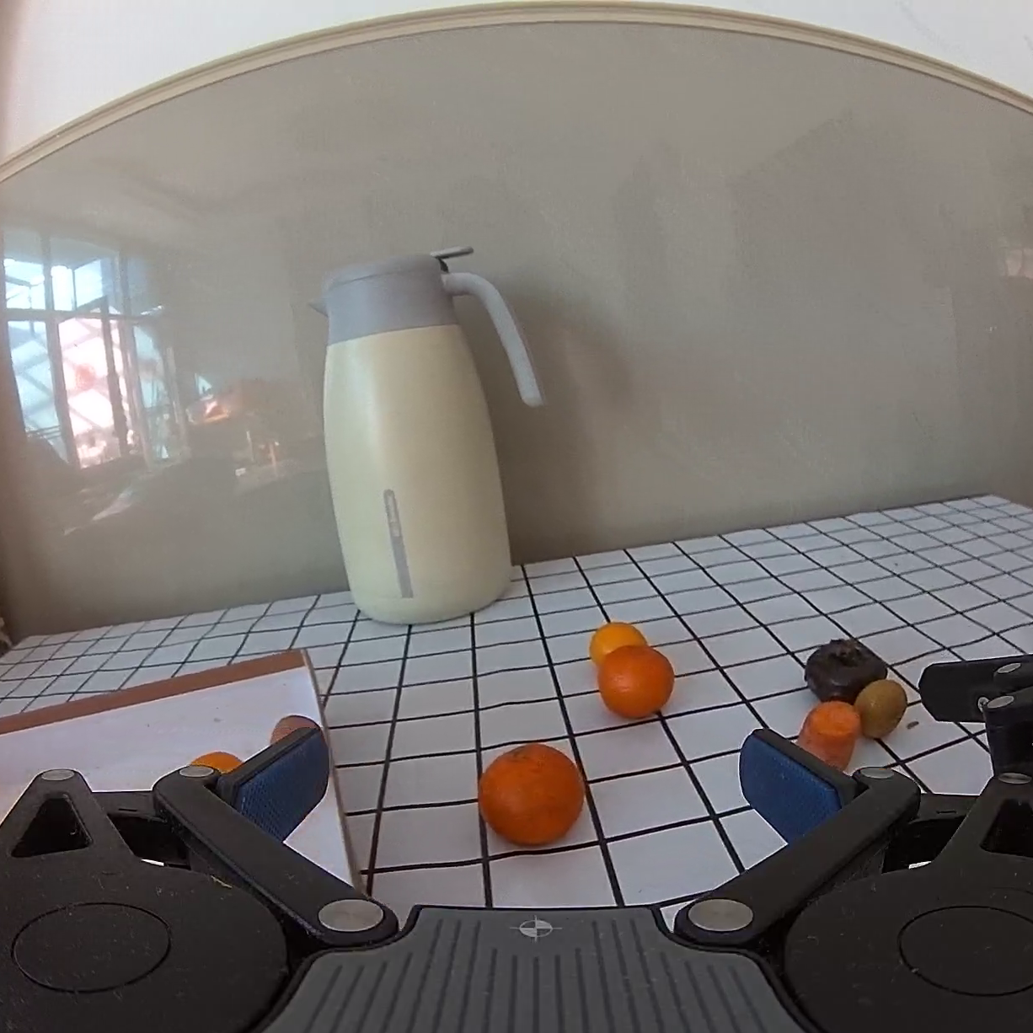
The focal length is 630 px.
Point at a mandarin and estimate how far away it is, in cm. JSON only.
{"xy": [529, 796], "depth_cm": 23.2}
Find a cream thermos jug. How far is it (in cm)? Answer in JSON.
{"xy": [412, 465], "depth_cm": 43.4}
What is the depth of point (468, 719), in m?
0.341
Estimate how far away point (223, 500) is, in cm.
56.7
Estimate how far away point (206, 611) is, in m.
0.597
